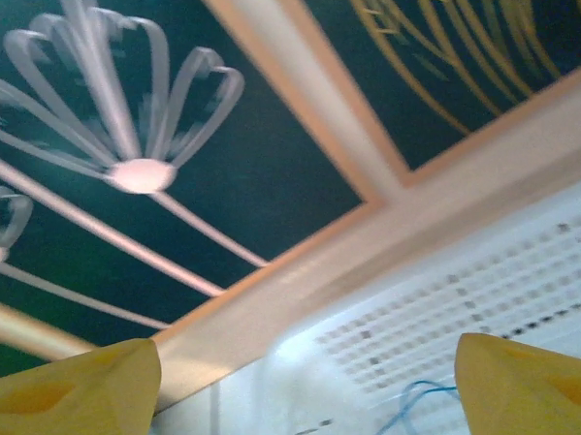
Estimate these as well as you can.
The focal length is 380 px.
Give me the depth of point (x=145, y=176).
27.8 cm.

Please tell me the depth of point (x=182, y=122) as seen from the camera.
25.6 cm.

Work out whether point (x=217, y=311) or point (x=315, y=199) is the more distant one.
Point (x=217, y=311).

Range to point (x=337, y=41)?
23.6 cm.

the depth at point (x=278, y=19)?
22.4 cm.

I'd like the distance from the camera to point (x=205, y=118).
25.6 cm.

